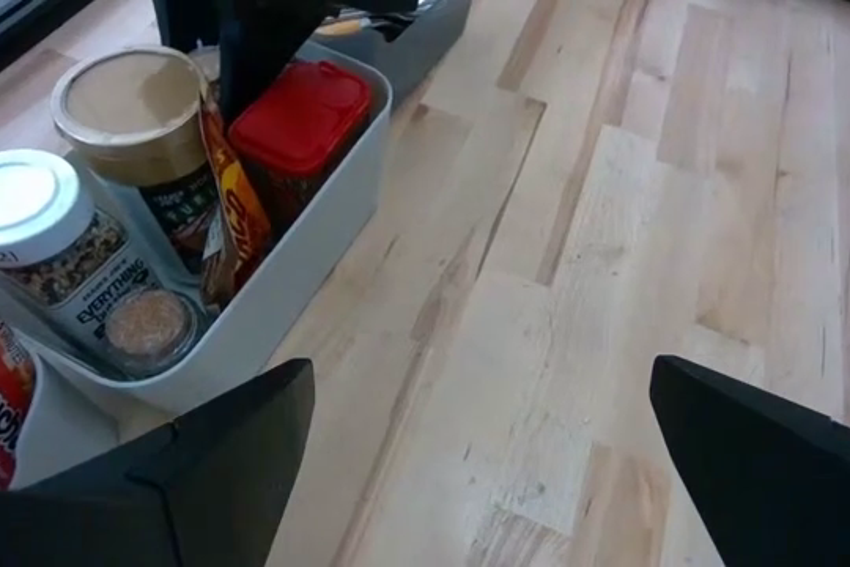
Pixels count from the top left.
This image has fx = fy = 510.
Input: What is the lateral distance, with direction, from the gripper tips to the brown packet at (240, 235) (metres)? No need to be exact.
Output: 0.10 metres left, roughly.
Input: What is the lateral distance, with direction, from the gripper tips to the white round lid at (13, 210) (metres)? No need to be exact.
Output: 0.16 metres left, roughly.
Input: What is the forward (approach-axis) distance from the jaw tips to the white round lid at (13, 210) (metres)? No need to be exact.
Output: 0.07 metres.
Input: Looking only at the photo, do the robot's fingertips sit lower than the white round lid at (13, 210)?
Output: Yes.
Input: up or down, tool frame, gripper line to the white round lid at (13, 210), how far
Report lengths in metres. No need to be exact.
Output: A correction of 0.02 metres up.
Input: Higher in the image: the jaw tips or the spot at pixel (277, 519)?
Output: The jaw tips are higher in the image.
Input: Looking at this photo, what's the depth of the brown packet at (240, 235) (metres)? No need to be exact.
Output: Depth: 0.22 metres.
